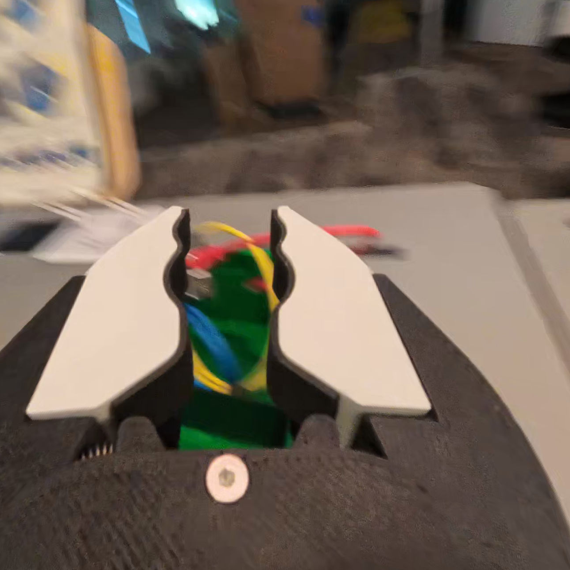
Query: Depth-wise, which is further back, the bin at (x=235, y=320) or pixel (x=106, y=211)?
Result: pixel (x=106, y=211)
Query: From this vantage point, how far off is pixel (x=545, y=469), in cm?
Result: around 30.4 centimeters
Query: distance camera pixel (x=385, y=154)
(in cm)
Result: around 223.8 centimeters
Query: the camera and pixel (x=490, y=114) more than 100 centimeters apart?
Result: yes
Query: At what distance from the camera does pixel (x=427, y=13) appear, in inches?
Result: around 133.2 inches
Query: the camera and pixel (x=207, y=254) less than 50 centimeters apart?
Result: yes
